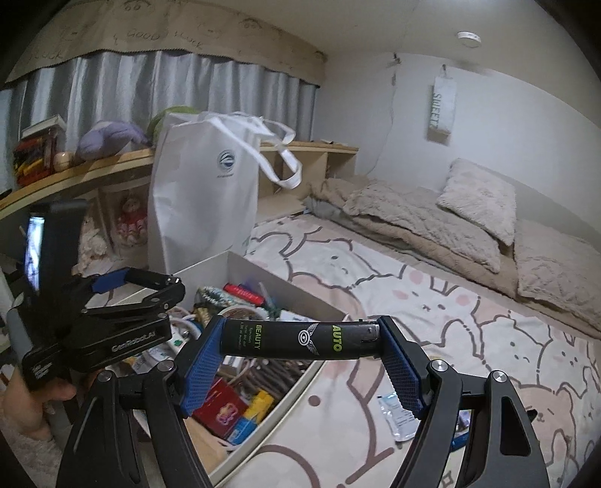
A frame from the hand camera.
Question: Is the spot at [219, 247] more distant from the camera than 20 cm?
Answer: Yes

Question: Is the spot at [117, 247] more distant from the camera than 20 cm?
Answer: Yes

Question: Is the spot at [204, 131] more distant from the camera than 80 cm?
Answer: No

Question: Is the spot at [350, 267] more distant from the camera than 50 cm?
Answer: Yes

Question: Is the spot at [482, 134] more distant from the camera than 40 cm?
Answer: Yes

